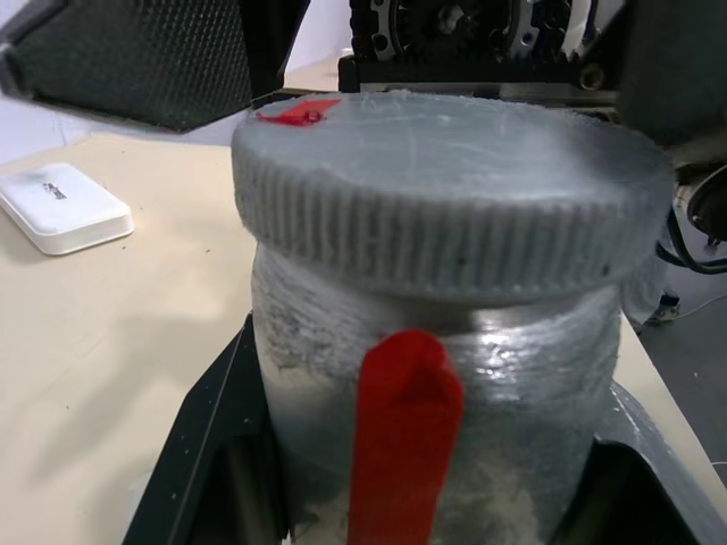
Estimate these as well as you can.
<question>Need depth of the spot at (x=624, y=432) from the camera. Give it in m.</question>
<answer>I'd say 0.061 meters.</answer>
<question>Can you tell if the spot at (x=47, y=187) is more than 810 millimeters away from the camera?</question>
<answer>No</answer>
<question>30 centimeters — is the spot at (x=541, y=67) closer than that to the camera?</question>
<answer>Yes</answer>
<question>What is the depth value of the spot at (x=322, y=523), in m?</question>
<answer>0.062 meters.</answer>
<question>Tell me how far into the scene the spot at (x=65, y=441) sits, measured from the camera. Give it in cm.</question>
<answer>Approximately 22.3 centimeters.</answer>
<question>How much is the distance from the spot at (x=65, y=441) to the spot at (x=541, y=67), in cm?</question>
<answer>26.3 centimeters</answer>
